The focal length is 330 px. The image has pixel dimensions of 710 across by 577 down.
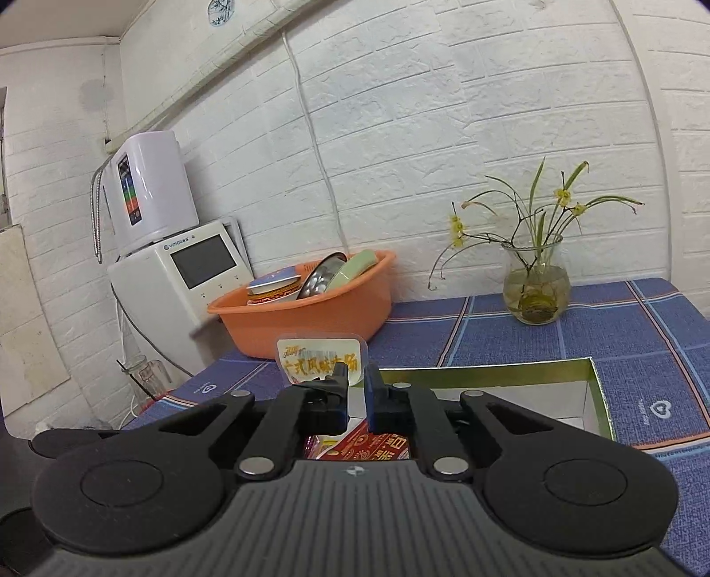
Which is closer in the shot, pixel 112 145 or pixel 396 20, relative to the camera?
pixel 396 20

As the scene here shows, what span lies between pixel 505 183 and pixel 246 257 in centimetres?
65.7

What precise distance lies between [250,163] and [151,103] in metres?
0.535

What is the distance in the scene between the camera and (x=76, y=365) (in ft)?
2.531

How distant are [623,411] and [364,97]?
0.650 m

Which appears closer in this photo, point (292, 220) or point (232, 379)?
point (232, 379)

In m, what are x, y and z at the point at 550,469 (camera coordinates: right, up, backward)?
(0.037, -0.034, -0.048)

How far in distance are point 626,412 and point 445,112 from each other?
21.19 inches

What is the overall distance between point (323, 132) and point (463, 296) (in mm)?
443

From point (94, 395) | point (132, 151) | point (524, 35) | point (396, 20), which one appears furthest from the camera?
point (94, 395)

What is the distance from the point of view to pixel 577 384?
9.31 inches

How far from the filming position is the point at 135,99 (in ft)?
2.830

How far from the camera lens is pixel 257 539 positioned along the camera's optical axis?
3.5cm

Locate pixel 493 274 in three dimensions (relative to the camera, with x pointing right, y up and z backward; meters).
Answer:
(0.259, 0.027, -0.593)

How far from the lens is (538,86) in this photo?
425 mm

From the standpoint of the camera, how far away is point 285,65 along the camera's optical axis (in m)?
0.611

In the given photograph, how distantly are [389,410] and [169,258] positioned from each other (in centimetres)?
73.8

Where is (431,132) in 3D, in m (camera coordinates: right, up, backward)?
(0.135, 0.286, -0.547)

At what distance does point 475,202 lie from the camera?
55.8 cm

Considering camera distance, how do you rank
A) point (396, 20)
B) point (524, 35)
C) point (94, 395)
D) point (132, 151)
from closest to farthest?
point (524, 35) < point (396, 20) < point (132, 151) < point (94, 395)

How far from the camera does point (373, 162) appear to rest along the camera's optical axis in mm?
618

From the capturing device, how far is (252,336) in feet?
1.831

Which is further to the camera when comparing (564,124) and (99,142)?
(99,142)
